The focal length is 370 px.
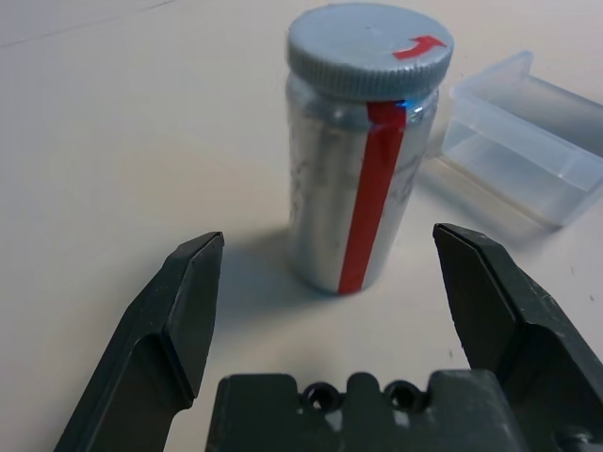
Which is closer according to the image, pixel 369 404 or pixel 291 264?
pixel 369 404

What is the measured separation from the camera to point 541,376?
0.075 meters

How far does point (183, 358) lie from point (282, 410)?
0.110ft

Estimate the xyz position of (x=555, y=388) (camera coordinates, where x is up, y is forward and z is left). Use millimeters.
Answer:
(-31, 72, -49)

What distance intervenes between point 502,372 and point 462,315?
0.88 inches

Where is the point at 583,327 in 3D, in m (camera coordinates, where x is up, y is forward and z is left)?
(-0.051, 0.191, -0.146)

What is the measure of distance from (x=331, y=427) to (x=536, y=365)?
4.8cm

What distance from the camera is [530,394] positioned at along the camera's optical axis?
0.078 metres

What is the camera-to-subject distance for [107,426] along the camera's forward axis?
64 millimetres

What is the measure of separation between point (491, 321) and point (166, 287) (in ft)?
0.255

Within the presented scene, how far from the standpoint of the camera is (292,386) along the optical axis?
0.064m

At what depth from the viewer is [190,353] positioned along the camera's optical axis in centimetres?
8.9

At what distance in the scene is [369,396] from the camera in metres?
0.061

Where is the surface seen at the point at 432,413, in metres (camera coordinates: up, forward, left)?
(-0.029, 0.058, -0.021)

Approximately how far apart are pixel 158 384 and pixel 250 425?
0.034 m

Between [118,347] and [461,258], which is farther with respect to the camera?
[461,258]

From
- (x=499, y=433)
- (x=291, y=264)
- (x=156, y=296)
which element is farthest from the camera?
(x=291, y=264)

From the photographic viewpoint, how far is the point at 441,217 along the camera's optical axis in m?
0.234

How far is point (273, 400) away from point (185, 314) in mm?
35

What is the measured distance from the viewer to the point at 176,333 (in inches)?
3.22

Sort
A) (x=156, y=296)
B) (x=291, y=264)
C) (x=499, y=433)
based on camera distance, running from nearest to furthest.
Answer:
(x=499, y=433), (x=156, y=296), (x=291, y=264)

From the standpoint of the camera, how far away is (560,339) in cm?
7.1
